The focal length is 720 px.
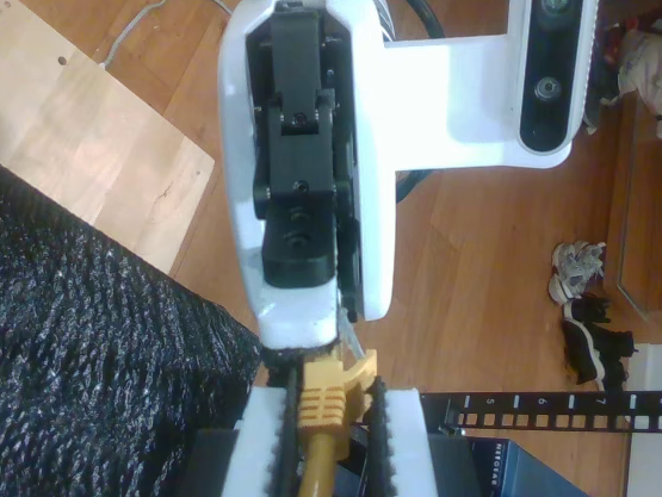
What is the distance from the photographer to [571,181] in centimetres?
360.4

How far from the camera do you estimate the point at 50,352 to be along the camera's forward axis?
527 mm

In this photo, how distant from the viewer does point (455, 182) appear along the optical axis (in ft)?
9.199

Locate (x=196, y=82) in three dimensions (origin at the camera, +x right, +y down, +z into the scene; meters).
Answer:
(-0.361, -0.445, 1.960)

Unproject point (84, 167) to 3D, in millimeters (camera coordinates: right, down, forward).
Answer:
(-229, -75, 680)

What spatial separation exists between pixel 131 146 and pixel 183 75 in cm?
127.0

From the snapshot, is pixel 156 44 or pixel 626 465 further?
pixel 626 465

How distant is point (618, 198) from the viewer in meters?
3.903

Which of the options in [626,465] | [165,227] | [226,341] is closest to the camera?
[226,341]

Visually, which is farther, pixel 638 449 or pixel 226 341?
pixel 638 449

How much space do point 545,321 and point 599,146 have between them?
48.33 inches

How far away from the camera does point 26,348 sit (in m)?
0.515

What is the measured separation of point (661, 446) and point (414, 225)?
205.1 centimetres

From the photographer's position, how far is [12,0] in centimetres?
66.2

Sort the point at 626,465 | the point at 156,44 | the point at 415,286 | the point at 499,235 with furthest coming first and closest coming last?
the point at 626,465, the point at 499,235, the point at 415,286, the point at 156,44

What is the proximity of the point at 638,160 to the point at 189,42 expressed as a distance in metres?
2.984

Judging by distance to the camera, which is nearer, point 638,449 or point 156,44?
point 156,44

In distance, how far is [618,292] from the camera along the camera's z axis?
367.6cm

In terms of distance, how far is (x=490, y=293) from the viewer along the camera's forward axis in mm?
2897

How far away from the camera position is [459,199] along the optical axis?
2.816 meters

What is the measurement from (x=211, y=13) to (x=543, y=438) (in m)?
2.130

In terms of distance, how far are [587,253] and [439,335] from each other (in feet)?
4.181

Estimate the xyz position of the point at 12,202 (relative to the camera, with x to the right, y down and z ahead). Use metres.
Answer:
(-0.224, -0.033, 0.518)
